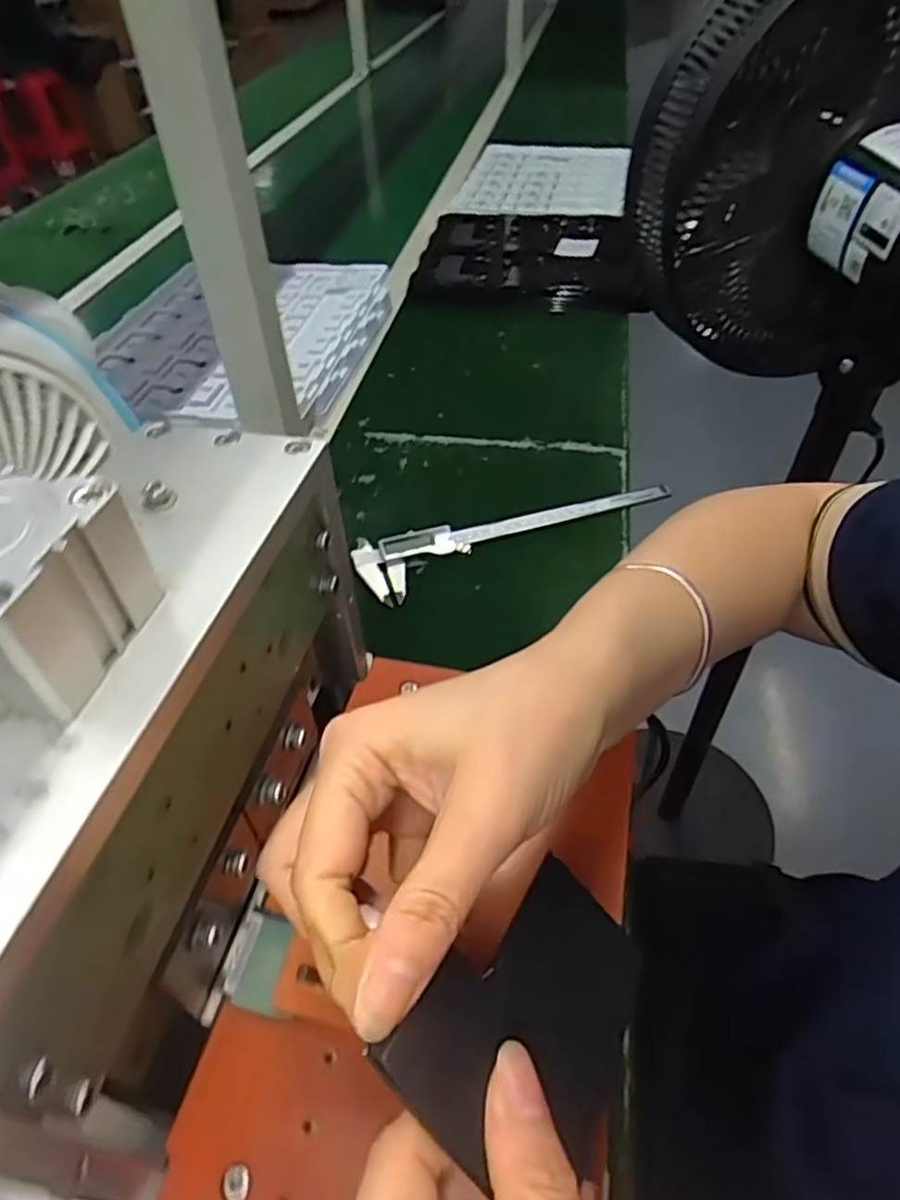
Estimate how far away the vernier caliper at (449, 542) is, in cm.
60.5
